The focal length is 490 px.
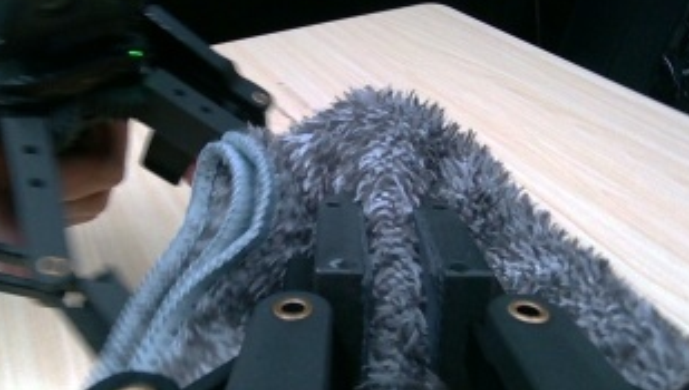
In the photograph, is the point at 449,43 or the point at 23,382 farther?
the point at 449,43

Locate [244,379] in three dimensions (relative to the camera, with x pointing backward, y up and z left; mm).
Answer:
(-55, -21, 11)

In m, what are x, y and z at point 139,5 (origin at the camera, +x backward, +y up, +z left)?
(-0.164, 0.065, 0.070)

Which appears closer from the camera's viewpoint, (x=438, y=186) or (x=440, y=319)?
(x=440, y=319)

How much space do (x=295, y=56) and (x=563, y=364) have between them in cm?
51.4

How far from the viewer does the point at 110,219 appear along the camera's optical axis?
32.2 centimetres

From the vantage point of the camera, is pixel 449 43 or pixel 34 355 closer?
pixel 34 355

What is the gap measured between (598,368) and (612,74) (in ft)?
5.73

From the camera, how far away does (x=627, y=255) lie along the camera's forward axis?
12.60 inches

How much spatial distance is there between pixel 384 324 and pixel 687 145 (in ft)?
1.51

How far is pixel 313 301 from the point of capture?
0.07 m

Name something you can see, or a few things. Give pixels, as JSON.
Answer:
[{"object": "fluffy fabric", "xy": [398, 139]}]

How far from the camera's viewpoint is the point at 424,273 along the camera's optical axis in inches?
3.25

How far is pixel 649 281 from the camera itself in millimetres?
303

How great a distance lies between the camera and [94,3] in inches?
5.88

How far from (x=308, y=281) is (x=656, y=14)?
1.70 metres

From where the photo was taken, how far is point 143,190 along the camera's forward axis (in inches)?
13.71

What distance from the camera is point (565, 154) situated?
0.41 metres
